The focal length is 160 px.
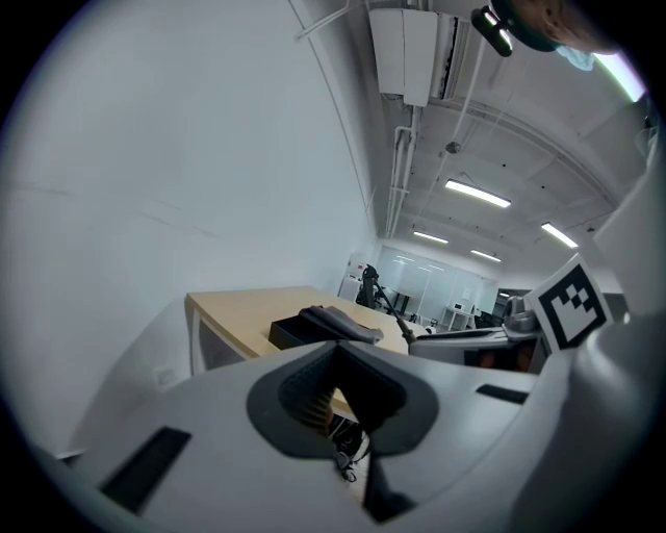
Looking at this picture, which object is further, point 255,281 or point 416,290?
point 416,290

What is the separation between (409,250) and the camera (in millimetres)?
4546

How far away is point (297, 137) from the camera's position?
67.5cm

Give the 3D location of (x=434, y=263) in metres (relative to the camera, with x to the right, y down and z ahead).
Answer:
(3.086, -0.077, 4.337)

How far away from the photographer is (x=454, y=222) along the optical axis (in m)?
3.858

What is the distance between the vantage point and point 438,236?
434.9 centimetres

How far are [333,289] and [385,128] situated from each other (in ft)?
8.366

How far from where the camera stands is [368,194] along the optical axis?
8.100 feet

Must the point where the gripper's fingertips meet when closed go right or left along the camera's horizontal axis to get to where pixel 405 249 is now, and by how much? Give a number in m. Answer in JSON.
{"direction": "right", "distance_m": 2.195}

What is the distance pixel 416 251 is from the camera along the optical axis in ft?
14.739

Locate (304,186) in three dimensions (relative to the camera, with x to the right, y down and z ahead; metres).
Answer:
(-0.179, -0.486, 0.888)

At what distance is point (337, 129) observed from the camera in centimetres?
99.0

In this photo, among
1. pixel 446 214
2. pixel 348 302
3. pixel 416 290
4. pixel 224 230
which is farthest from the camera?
pixel 416 290

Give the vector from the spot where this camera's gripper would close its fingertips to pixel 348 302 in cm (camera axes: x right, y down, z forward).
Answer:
(9.7, 21.3, 102.6)

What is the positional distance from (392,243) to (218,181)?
4792 millimetres

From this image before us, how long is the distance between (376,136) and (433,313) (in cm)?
477.1

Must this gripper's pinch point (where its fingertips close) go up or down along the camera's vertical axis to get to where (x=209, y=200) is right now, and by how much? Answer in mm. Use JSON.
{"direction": "up", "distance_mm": 274}

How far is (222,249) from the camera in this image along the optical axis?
1.731 ft

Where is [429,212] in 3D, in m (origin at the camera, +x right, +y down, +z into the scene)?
(2.813, -1.582, 4.084)

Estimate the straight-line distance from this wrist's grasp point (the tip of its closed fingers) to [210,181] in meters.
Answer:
0.604

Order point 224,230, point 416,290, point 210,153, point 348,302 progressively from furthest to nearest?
point 416,290 → point 348,302 → point 224,230 → point 210,153

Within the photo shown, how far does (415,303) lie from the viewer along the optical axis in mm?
4378

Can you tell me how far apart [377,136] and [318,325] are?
107.65 inches

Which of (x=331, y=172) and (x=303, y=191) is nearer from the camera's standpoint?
(x=303, y=191)

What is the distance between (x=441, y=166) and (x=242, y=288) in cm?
280.1

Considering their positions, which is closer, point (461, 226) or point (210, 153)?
point (210, 153)

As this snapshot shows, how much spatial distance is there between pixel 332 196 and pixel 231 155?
3.105 feet
